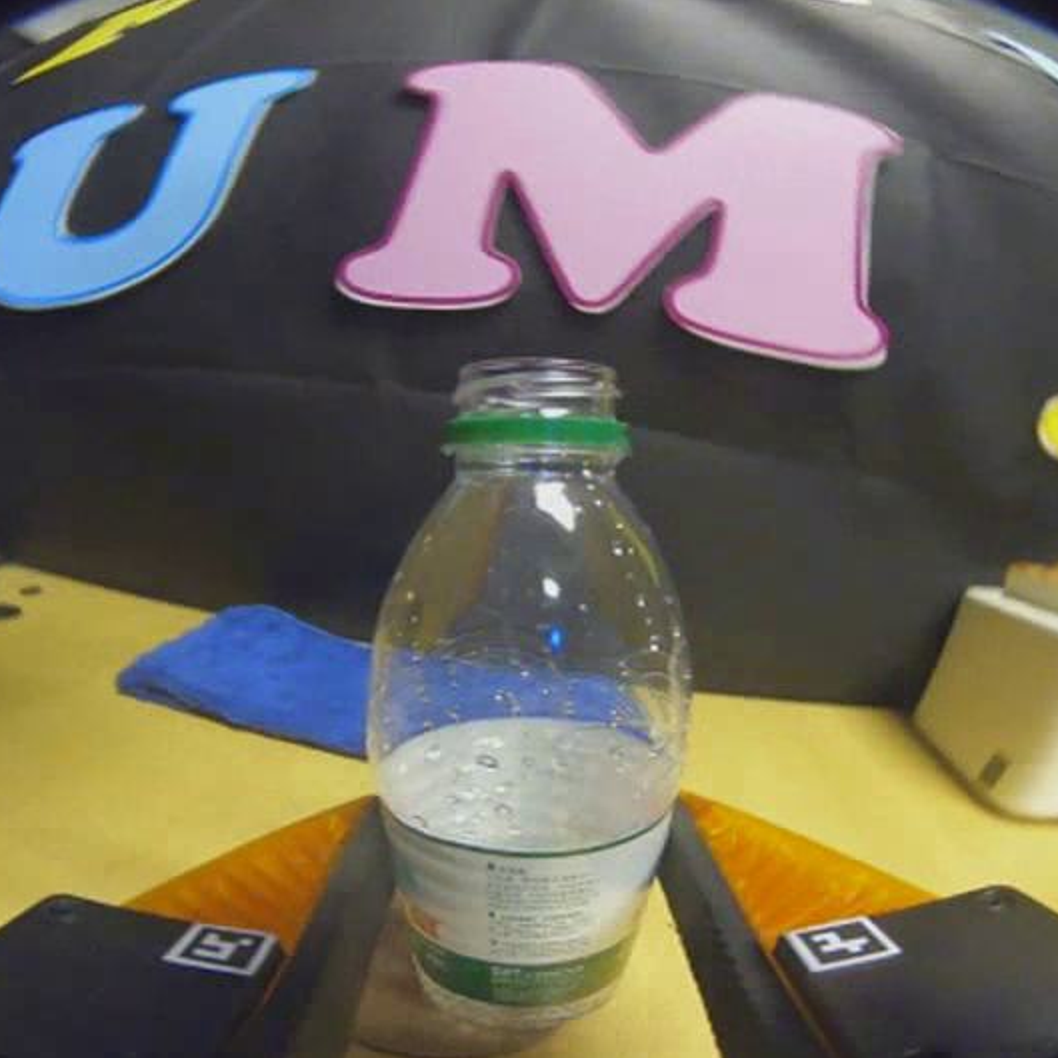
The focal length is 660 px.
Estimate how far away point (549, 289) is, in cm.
47.1
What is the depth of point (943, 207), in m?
0.398
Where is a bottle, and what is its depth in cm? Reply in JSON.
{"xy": [533, 643], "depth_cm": 10.8}
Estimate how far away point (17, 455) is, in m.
0.505
